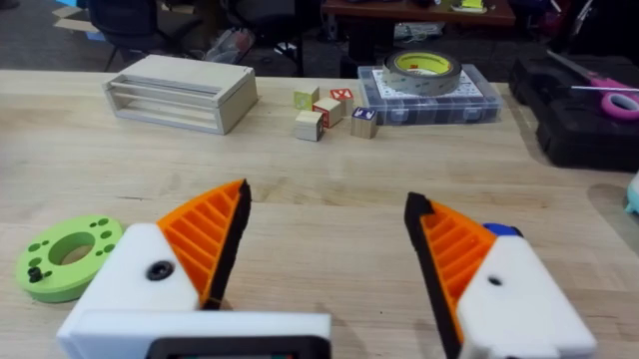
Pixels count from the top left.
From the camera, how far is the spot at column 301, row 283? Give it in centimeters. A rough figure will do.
Approx. 33 cm
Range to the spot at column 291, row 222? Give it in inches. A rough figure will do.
Approx. 15 in
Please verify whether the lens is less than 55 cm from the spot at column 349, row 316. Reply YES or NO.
YES
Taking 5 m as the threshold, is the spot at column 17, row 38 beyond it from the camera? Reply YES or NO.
NO
